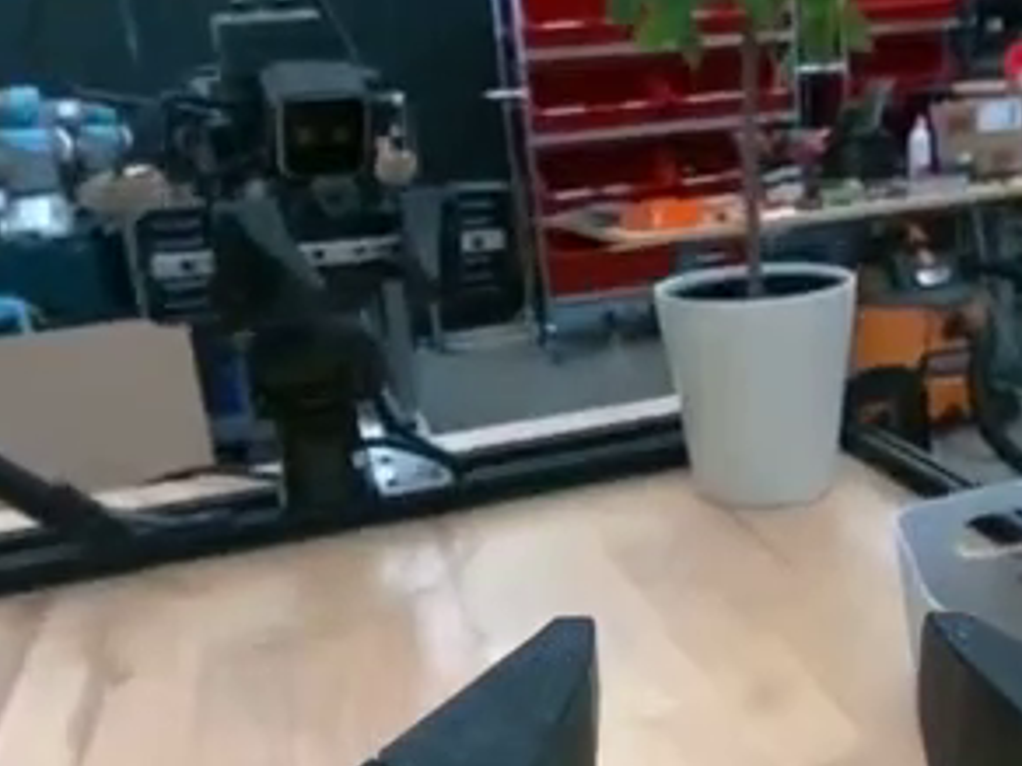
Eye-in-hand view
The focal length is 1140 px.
Check whether the width of the white plant pot is under 6 in. yes
